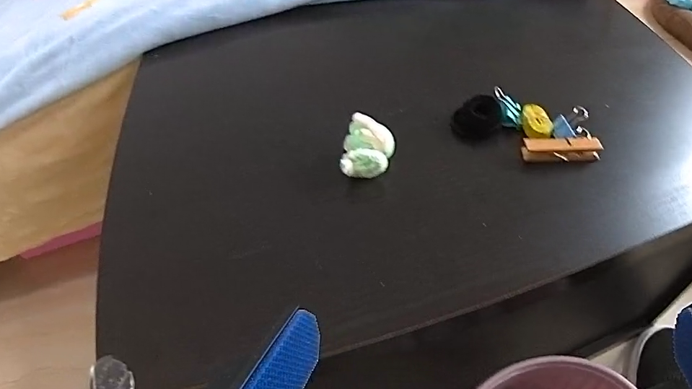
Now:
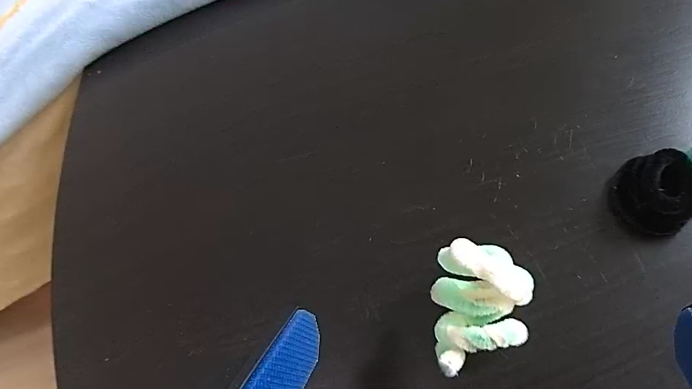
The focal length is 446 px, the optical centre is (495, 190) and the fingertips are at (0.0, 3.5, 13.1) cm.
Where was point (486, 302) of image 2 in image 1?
[367, 138]
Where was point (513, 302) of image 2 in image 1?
[379, 142]
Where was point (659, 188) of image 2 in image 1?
[472, 111]
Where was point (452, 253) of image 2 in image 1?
[353, 116]
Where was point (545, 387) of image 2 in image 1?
[396, 197]
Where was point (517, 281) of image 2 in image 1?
[382, 131]
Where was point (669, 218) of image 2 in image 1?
[480, 128]
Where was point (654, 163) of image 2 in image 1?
[473, 100]
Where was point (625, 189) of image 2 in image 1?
[457, 114]
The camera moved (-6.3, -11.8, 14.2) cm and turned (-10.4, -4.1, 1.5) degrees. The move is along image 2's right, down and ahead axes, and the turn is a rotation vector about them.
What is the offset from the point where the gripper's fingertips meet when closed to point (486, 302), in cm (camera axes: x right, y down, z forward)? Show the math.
In image 1: (367, 138)
Lens distortion: small
Without the rotation = (367, 138) rotated by (10.4, 4.1, -1.5) degrees = (394, 58)
Parallax in y = 58 − 302 = -244 px
Pixels from centre = 58 − 190 = -132 px
Depth = (focal length × move down − pixels from centre × move ahead) / parallax = (446 × (-11.8) − (-132) × 14.2) / (-244) = (-5262.8 − (-1874.4)) / (-244) = -3388.4 / (-244) = 13.9 cm
Right of the camera = (x − centre x) × depth / focal length = (486 − 495) × 13.9 / 446 = -0.3 cm
Down from the camera = (y − centre y) × depth / focal length = (302 − 190) × 13.9 / 446 = 3.5 cm
Offset = (right, down, depth) − fingertips = (-0.3, 3.5, 13.9) − (0.0, 3.5, 13.1) = (-0.3, 0.0, 0.8) cm
Would closing now pinch that exact spot? maybe
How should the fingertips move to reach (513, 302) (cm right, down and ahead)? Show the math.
In image 1: (379, 142)
Lens distortion: small
Without the rotation = (379, 142) rotated by (10.4, 4.1, -1.5) degrees = (407, 62)
Parallax in y = 62 − 302 = -240 px
Pixels from centre = 62 − 190 = -128 px
Depth = (focal length × move down − pixels from centre × move ahead) / parallax = (446 × (-11.8) − (-128) × 14.2) / (-240) = (-5262.8 − (-1817.6)) / (-240) = -3445.2 / (-240) = 14.4 cm
Right of the camera = (x − centre x) × depth / focal length = (513 − 495) × 14.4 / 446 = 0.6 cm
Down from the camera = (y − centre y) × depth / focal length = (302 − 190) × 14.4 / 446 = 3.6 cm
Offset = (right, down, depth) − fingertips = (0.6, 3.6, 14.4) − (0.0, 3.5, 13.1) = (0.6, 0.1, 1.3) cm
Would closing now pinch that exact spot? maybe
